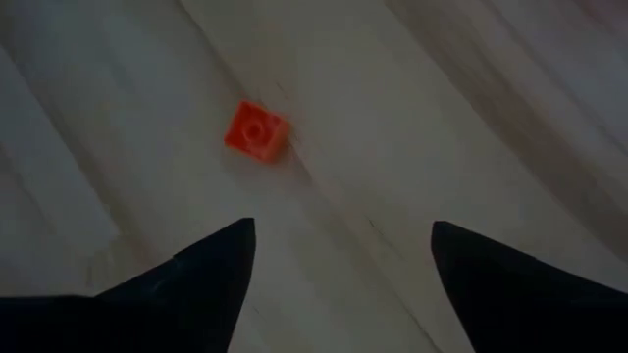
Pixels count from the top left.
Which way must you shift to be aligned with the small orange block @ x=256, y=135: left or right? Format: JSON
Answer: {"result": "left"}
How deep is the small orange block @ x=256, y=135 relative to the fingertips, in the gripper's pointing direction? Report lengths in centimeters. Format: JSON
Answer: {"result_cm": 10.6}
